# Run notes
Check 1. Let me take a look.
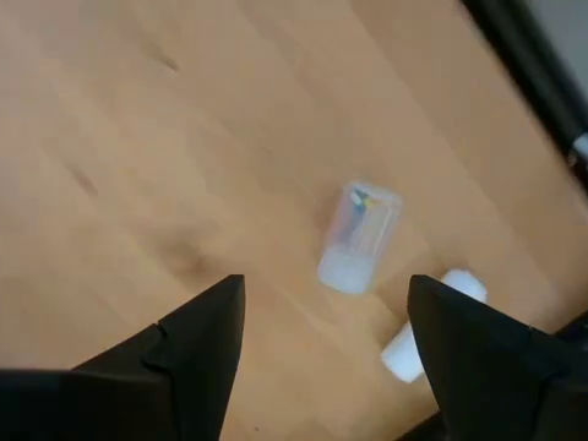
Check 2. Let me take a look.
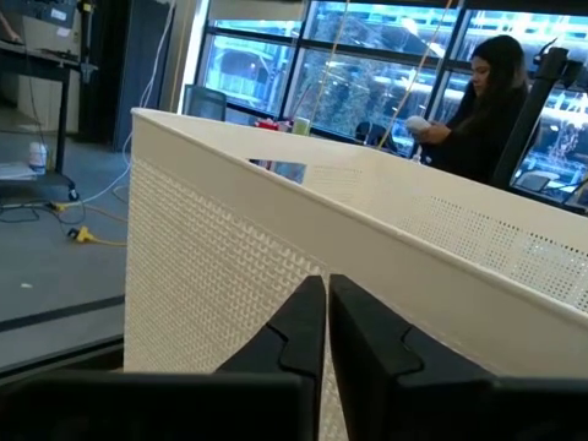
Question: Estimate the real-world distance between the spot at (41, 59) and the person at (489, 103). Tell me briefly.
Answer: Estimated: 103 inches.

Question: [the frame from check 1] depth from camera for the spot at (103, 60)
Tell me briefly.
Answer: 9 inches, roughly.

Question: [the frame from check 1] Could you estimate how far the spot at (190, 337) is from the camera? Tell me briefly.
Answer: Depth: 3 inches.

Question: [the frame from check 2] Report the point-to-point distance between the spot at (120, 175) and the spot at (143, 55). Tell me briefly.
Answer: About 52 inches apart.

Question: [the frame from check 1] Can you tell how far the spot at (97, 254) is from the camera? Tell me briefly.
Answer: 10 inches, roughly.

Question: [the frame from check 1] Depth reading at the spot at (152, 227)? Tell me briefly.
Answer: Roughly 10 inches.

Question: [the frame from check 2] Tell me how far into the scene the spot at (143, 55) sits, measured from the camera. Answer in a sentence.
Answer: The camera is 159 inches from the spot at (143, 55).

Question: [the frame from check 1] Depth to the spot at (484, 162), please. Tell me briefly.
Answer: About 10 inches.

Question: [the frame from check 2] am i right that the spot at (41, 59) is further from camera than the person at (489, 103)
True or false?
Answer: true

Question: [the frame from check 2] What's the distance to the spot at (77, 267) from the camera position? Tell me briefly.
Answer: About 81 inches from the camera.

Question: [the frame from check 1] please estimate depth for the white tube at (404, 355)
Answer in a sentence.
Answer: That's 10 inches.

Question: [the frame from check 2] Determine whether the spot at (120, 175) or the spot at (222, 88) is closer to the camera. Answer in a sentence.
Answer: The spot at (120, 175) is in front.

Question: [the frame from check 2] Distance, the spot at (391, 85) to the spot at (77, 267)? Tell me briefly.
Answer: roughly 115 inches

